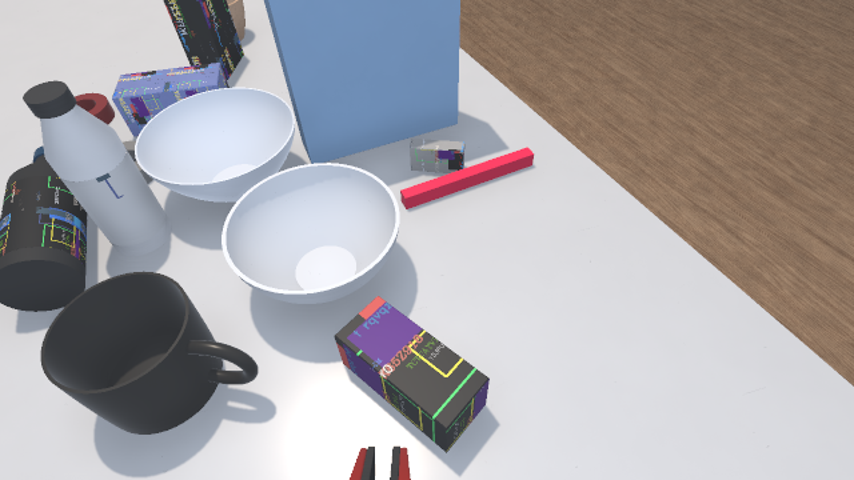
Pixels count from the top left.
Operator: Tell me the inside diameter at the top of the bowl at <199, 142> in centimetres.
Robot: 15 centimetres
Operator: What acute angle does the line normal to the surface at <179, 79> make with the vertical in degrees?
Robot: 0 degrees
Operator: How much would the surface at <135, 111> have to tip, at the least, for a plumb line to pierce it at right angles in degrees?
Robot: 90 degrees
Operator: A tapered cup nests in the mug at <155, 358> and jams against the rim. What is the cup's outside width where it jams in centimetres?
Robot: 9 centimetres
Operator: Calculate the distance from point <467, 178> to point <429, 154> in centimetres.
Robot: 5 centimetres
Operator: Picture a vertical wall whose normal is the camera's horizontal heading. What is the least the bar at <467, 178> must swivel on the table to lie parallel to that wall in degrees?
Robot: 25 degrees
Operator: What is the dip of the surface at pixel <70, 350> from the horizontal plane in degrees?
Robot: 89 degrees
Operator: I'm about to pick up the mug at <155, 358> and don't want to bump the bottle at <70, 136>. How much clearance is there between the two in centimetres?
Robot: 9 centimetres
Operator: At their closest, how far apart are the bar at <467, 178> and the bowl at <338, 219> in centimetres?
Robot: 5 centimetres
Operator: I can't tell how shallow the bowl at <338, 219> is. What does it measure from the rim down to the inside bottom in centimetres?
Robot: 6 centimetres
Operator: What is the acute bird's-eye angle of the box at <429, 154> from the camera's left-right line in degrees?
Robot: 9 degrees
